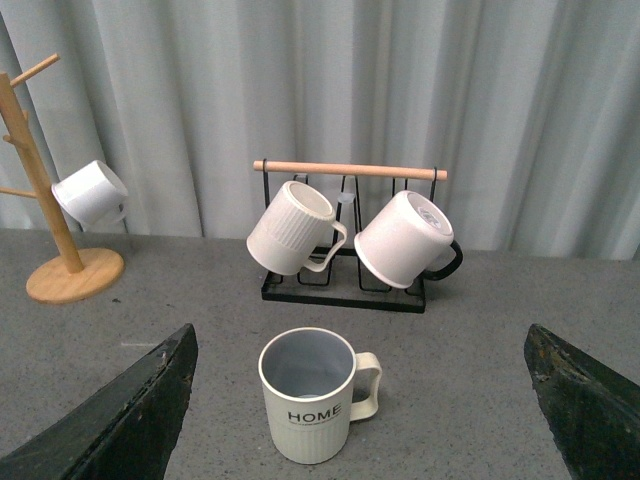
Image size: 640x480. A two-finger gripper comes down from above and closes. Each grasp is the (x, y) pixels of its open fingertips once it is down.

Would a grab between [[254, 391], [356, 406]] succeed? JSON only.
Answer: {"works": true}

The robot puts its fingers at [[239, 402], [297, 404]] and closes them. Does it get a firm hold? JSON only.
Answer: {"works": false, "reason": "slips"}

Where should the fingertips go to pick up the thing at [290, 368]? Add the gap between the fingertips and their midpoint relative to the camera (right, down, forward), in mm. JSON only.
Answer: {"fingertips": [[258, 380], [358, 395]], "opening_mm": 90, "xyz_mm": [-12, 126, 350]}

